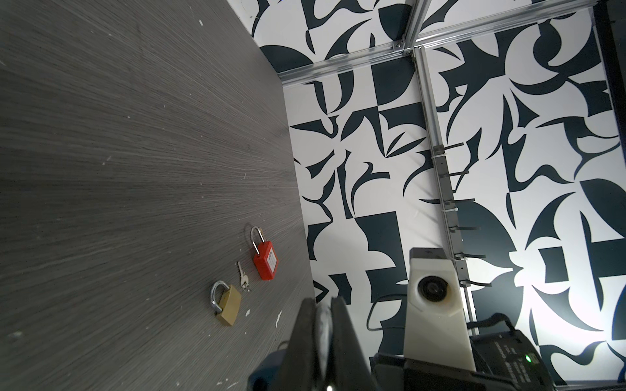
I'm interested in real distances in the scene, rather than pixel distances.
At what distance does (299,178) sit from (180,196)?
0.537m

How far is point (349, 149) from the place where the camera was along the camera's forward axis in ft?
2.400

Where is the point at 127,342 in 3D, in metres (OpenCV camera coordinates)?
(-0.137, 0.103, 0.155)

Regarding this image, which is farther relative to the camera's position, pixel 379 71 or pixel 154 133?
pixel 379 71

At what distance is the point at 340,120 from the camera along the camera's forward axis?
2.421 ft

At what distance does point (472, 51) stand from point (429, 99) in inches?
7.78

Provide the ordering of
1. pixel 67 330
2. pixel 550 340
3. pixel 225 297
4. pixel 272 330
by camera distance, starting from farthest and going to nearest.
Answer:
pixel 550 340 > pixel 272 330 > pixel 225 297 > pixel 67 330

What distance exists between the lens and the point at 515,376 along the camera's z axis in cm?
19.3

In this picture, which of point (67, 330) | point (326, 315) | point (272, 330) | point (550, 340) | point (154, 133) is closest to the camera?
point (326, 315)

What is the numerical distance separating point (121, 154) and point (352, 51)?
2.307 feet

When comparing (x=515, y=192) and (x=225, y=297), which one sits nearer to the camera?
(x=225, y=297)

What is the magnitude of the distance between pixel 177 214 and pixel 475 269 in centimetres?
78.8

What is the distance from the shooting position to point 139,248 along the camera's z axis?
17.3 centimetres

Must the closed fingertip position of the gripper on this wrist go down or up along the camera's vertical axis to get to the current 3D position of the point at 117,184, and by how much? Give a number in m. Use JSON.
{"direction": "up", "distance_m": 0.053}

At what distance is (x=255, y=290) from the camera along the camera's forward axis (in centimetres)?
33.6

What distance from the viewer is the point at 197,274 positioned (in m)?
0.227

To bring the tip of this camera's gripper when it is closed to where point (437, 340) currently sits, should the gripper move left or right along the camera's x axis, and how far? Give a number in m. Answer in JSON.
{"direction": "right", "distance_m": 0.089}

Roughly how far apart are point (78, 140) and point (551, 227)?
38.55 inches

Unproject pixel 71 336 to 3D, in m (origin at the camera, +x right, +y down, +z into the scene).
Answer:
(-0.146, 0.082, 0.128)

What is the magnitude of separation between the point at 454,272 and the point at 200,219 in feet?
0.818

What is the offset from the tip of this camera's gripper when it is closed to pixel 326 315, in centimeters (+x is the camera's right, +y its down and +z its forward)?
(0.3, -0.8, -1.7)

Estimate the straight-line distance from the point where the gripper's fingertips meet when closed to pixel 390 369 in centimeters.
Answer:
12.1

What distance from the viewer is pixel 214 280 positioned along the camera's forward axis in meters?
0.252

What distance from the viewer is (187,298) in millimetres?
211

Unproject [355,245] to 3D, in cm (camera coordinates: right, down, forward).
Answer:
(11.6, 18.1, 72.4)

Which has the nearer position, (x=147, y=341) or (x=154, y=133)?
(x=147, y=341)

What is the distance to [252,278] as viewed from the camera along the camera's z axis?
334 mm
